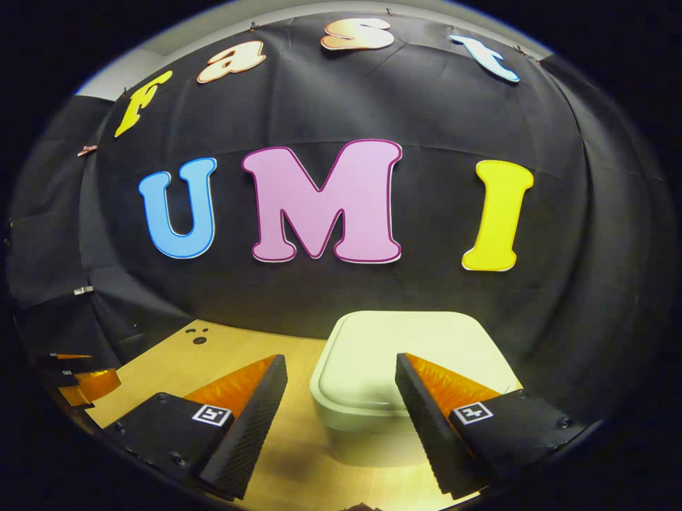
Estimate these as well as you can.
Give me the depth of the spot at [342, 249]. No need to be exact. The spot at [342, 249] sits about 505 mm away.
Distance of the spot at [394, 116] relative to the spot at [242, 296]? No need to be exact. I'd say 660 mm.
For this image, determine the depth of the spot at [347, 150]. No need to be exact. About 418 mm from the camera.
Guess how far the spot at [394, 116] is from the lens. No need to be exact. Estimated at 379 mm.
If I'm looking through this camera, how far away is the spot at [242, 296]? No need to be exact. That's 624 mm.
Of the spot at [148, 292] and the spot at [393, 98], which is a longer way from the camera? That would be the spot at [148, 292].
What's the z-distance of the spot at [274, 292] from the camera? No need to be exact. Estimated at 594 mm.
